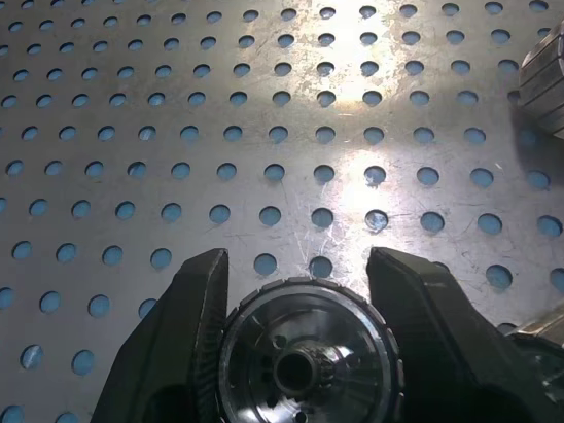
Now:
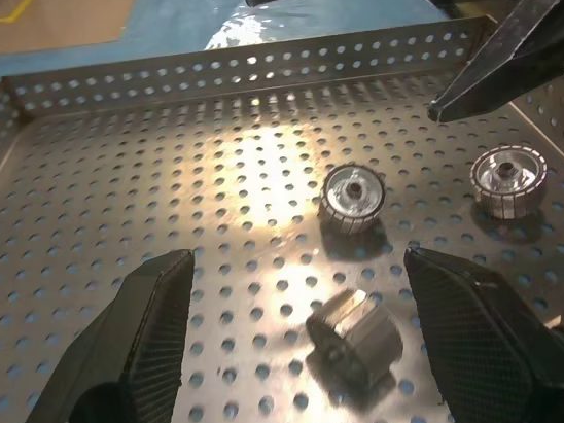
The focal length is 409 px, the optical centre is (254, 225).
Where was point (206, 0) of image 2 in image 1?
out of view
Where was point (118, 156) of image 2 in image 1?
out of view
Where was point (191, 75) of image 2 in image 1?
out of view
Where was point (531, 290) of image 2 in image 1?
out of view
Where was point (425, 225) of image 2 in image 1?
out of view
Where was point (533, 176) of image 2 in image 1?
out of view
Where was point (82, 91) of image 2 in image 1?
out of view
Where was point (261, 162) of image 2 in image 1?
out of view
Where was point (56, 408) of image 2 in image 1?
on the gripper
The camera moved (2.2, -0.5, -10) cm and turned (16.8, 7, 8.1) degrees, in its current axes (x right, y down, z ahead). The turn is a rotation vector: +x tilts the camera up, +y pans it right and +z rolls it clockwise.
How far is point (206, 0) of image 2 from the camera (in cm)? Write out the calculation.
Same point in image 1: out of view, so can't triangulate
Estimated depth ≈ 52.5 cm
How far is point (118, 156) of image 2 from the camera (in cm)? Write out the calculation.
Same point in image 1: out of view, so can't triangulate
Estimated depth ≈ 30.6 cm
